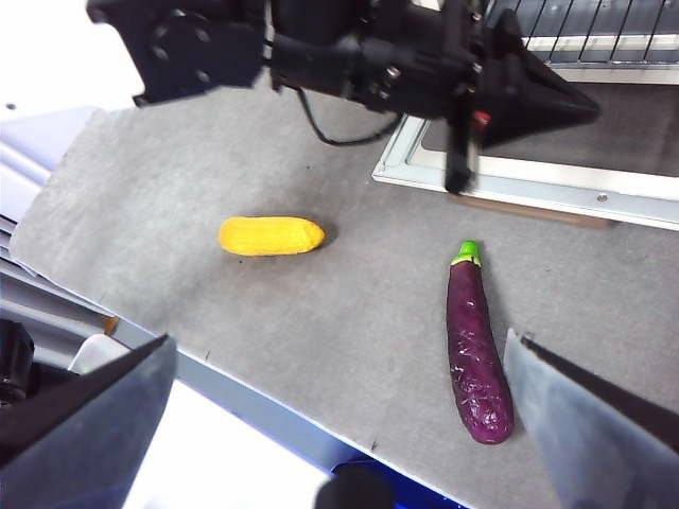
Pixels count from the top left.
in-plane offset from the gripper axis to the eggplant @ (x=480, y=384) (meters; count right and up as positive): [0.095, -0.142]
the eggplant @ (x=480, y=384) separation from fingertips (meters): 0.251
